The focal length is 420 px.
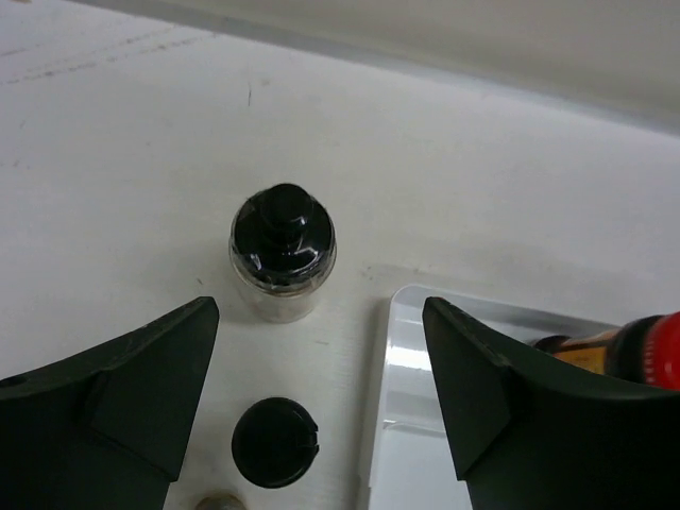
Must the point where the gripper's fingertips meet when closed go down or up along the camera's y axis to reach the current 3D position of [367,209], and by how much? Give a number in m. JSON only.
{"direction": "up", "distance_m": 0.060}

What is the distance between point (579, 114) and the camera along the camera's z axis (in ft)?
1.367

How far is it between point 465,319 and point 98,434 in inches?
3.64

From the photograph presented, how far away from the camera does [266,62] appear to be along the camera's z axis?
39.1 centimetres

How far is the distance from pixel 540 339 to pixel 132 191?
35.4 centimetres

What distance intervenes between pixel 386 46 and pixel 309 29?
8.0 centimetres

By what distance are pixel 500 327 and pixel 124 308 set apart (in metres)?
0.295

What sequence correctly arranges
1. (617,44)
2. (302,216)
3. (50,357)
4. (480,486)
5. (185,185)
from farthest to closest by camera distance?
(617,44)
(185,185)
(50,357)
(302,216)
(480,486)

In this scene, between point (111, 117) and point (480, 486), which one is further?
point (111, 117)

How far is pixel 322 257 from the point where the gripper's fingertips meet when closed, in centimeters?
8.1

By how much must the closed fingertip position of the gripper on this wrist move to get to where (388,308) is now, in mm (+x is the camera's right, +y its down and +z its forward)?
(45, 18, 149)

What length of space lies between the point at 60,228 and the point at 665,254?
1.720ft

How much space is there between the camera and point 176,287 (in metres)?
0.318

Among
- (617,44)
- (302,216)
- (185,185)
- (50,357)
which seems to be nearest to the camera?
(302,216)

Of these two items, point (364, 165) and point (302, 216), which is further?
point (364, 165)

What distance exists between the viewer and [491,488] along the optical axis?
0.089 meters

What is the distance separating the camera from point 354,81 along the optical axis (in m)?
0.395

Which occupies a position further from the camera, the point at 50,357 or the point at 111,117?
the point at 111,117

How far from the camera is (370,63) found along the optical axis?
0.407 m

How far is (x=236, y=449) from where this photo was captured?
0.195 metres

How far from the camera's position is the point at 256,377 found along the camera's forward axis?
11.99 inches

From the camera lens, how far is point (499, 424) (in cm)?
8.4

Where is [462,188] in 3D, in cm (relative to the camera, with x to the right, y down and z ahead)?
(11.8, -6.5, 37.3)

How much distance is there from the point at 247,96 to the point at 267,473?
0.314 metres

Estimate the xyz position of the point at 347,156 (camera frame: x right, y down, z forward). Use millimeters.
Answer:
(14, -93, 370)

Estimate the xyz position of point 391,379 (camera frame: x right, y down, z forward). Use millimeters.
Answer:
(45, 90, 312)

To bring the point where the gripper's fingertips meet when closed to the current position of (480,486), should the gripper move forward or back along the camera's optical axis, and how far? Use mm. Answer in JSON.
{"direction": "back", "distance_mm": 54}
